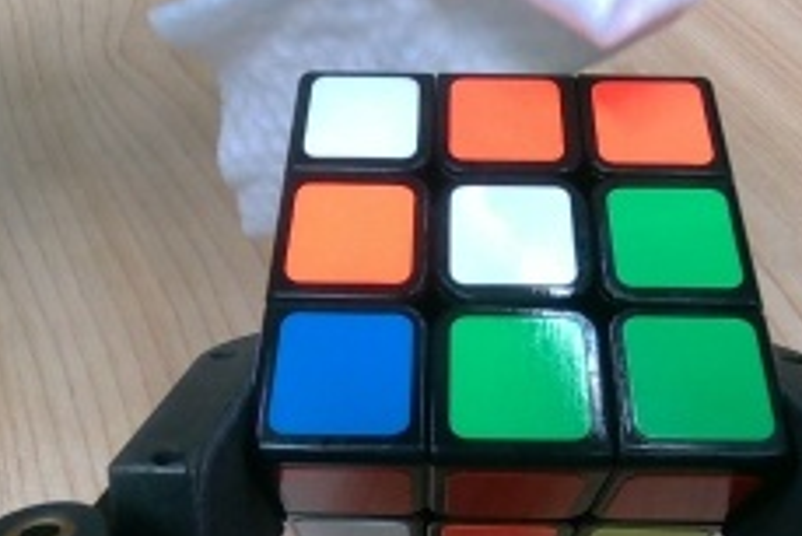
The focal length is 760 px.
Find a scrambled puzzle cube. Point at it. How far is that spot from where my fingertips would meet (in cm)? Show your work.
Where the fingertips would meet: at (482, 401), depth ≈ 11.2 cm
Scrambled puzzle cube: at (523, 436), depth ≈ 6.8 cm
Ahead = object depth − fingertip depth = 6.8 − 11.2 = -4.4 cm
Right of the fingertips ≈ 0.0 cm
Down from the fingertips ≈ 0.1 cm
Straight-line distance = √(ahead² + right² + down²) = √((-4.4)² + 0.0² + 0.1²) = 4.4 cm
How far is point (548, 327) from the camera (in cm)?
7.3
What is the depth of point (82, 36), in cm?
23.6
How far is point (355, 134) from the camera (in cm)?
8.6
